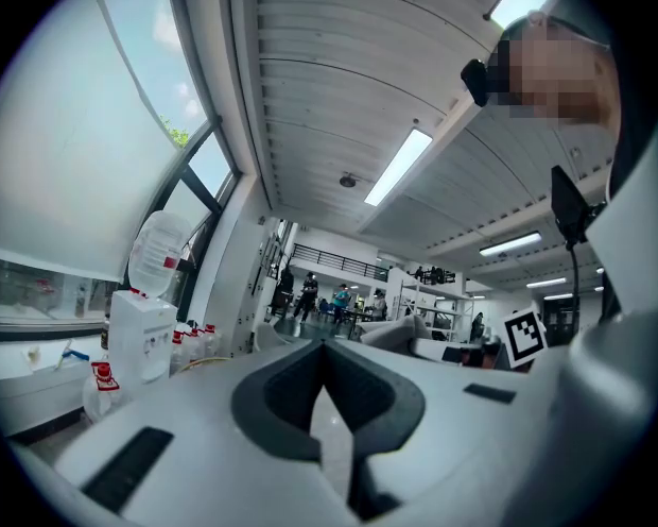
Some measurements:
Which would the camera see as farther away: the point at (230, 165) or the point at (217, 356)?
The point at (230, 165)
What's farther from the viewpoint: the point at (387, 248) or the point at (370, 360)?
The point at (387, 248)
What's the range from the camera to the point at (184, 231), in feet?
2.3 ft
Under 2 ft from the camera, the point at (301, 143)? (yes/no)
No
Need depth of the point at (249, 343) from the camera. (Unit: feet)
7.6 ft
